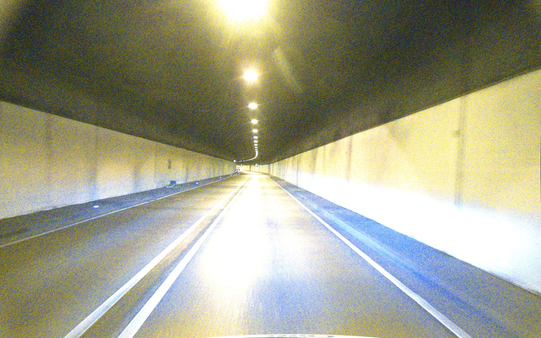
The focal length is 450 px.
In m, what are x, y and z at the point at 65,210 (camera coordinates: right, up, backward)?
(-6.53, -1.31, -14.18)

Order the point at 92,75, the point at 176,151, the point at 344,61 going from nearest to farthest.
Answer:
the point at 344,61 → the point at 92,75 → the point at 176,151

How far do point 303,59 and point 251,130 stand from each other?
2650 centimetres

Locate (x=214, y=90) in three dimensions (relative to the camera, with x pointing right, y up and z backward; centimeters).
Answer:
(-270, 324, -2041)

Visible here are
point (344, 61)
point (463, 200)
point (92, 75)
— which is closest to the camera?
point (463, 200)

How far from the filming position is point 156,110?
2656cm

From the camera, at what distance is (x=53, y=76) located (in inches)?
524

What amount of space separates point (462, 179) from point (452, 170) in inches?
18.4

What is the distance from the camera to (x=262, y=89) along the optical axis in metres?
19.8

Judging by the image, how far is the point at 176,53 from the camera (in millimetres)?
14013

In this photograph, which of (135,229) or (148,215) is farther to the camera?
(148,215)

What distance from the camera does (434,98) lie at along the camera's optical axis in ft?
29.5

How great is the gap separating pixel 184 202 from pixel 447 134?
14.9 meters

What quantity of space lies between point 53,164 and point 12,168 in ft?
7.52

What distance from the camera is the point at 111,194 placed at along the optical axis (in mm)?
19102

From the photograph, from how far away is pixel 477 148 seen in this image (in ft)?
23.3

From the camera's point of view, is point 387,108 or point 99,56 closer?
point 387,108

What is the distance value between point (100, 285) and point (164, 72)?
11831 mm

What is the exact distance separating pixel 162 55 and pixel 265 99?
798 cm

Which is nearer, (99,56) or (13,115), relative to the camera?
(13,115)

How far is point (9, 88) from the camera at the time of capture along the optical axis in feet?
36.2

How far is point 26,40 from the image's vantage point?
11700 mm

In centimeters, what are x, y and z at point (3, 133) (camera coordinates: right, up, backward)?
(-648, 74, -1086)
